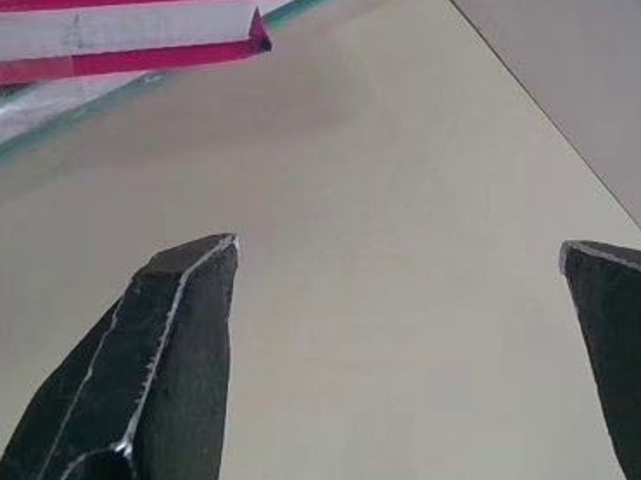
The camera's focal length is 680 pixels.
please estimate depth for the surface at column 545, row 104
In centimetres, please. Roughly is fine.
26
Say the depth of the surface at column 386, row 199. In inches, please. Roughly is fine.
9
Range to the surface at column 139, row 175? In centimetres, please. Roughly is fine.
21
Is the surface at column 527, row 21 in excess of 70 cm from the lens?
No
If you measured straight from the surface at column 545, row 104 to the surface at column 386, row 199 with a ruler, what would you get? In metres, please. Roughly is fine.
0.09
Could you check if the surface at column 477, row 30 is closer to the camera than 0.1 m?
No
